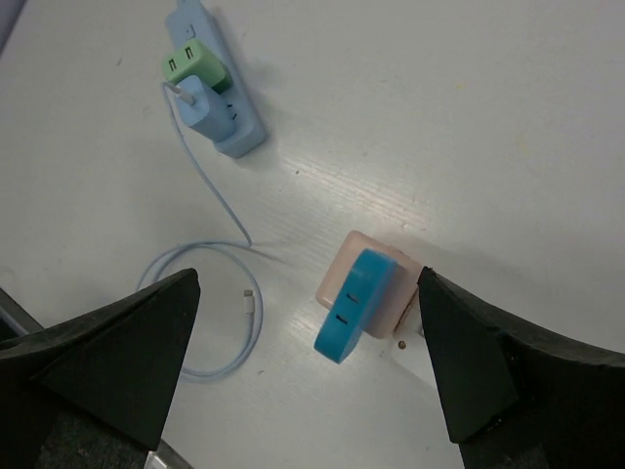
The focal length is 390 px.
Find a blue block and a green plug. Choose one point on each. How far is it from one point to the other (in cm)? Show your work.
Blue block: at (361, 295), depth ≈ 19.8 cm
Green plug: at (193, 59), depth ≈ 31.4 cm
Offset across the image ≈ 21.5 cm
Depth offset = 31.4 - 19.8 = 11.6 cm
Distance = sqrt(offset across the image^2 + depth offset^2) = sqrt(21.5^2 + 11.6^2) = 24.4 cm
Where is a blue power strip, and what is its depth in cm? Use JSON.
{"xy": [189, 21], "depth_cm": 38.2}
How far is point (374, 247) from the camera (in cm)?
25.6
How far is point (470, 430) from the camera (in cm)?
9.7
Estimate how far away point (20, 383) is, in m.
0.063
